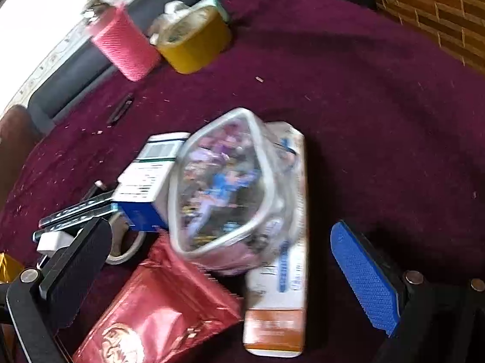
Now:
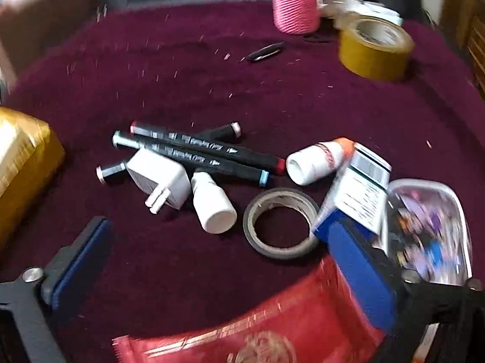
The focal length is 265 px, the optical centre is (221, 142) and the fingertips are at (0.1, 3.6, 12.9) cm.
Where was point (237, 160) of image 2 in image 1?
[95, 206]
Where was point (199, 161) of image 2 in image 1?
[75, 222]
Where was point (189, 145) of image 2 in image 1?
[67, 214]
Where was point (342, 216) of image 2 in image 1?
[118, 205]
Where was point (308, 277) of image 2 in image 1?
[139, 268]
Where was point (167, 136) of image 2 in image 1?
[56, 217]
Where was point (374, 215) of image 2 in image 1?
[151, 187]
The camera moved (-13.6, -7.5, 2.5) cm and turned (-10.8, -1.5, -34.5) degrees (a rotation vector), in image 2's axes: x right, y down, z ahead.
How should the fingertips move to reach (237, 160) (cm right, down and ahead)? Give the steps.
Same point in image 1: (95, 206)
Lens distortion: too large to triangulate
Depth by eye: about 22.0 cm
Right of the camera = (x - centre x) * depth / focal length = (237 - 221) * 22.0 / 265 = 1.3 cm
Down from the camera = (y - centre y) * depth / focal length = (160 - 142) * 22.0 / 265 = 1.5 cm
Offset = (right, down, depth) - fingertips = (1.3, 1.5, 22.0) - (0.1, 3.6, 12.9) = (1.2, -2.1, 9.1) cm
If I closed now, would that point be between the fingertips? no
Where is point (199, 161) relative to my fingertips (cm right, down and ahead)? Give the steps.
Same point in image 1: (75, 222)
Lens distortion: too large to triangulate
Depth by eye: about 21.7 cm
Right of the camera = (x - centre x) * depth / focal length = (199 - 221) * 21.7 / 265 = -1.8 cm
Down from the camera = (y - centre y) * depth / focal length = (161 - 142) * 21.7 / 265 = 1.6 cm
Offset = (right, down, depth) - fingertips = (-1.8, 1.6, 21.7) - (0.1, 3.6, 12.9) = (-1.9, -2.0, 8.8) cm
If I closed now, would that point be between the fingertips? no
